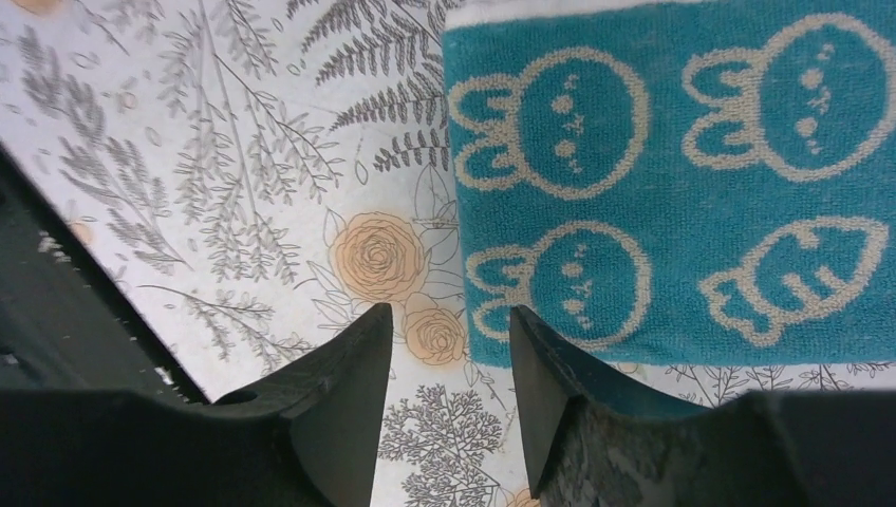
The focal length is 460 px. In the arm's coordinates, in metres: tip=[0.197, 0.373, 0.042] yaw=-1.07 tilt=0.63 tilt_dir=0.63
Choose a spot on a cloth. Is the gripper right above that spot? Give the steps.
Cloth: at (673, 127)
Going straight down, the gripper lands at: (460, 275)
Offset right in the image ≈ 0.072 m
Offset up in the image ≈ 0.059 m
Image right, in the arm's axes = (cos(yaw), sin(yaw)) = (cos(-1.07), sin(-1.07)) = (0.480, -0.877)
Image up, in the arm's axes = (-sin(yaw), cos(yaw)) = (0.877, 0.480)
Move = offset right × image right + offset up × image up = 0.072 × (0.480, -0.877) + 0.059 × (0.877, 0.480) = (0.086, -0.035) m
Goal = tip + move = (0.197, 0.373) + (0.086, -0.035) = (0.283, 0.338) m
Length of the move = √(0.086² + (-0.035)²) = 0.093 m
Lined up (within 0.02 m)? 0.093 ≥ 0.02, so no
